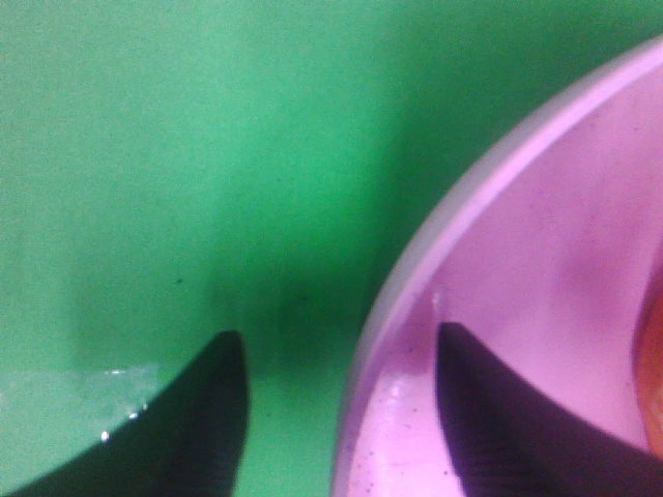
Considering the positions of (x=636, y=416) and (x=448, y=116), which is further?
(x=636, y=416)

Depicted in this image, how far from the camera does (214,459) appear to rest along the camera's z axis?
0.083 metres

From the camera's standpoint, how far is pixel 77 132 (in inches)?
4.35

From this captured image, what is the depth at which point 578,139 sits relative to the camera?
120 mm

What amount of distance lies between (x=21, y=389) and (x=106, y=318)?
1.07 inches

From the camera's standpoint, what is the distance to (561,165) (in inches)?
4.76

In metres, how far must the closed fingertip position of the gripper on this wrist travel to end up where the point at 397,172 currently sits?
0.047

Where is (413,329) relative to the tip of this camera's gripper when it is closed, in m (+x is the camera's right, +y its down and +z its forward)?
(0.020, -0.007, 0.006)

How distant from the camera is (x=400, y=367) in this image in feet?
0.416

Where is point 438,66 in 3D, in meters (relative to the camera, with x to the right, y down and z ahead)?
(0.024, -0.036, 0.116)

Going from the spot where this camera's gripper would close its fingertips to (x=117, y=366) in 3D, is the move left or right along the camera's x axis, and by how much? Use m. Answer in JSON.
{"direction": "left", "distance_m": 0.051}

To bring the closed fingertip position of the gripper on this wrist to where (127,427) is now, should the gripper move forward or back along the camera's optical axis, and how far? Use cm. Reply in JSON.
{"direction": "back", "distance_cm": 4.8}

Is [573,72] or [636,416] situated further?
[636,416]

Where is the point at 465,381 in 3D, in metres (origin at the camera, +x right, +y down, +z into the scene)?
(0.025, 0.028, 0.096)

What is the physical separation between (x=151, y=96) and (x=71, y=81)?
16 mm

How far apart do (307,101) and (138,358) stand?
2.87 inches

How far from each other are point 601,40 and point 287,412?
0.383 ft

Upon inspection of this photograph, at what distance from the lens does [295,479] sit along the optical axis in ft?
0.458

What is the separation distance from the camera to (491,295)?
0.128 meters

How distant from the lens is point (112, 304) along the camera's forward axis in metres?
0.121

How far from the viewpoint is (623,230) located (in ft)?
0.419

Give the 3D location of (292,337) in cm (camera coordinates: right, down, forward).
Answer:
(-1.0, 2.7, 12.9)

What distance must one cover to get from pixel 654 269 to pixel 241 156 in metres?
0.106

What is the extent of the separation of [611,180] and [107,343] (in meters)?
0.125

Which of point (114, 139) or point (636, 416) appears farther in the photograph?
point (636, 416)
